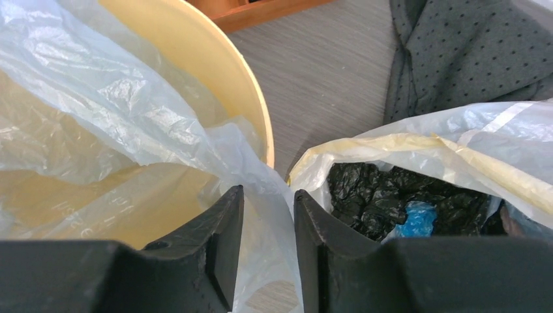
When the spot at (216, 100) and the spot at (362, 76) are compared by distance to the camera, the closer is the spot at (216, 100).
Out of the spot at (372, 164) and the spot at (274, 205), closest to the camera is the spot at (274, 205).
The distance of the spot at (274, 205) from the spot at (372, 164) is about 11 inches.
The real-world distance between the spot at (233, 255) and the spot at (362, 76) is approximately 16 inches.
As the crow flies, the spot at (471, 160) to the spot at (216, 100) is 9 inches.
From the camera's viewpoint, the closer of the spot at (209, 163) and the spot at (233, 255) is the spot at (233, 255).
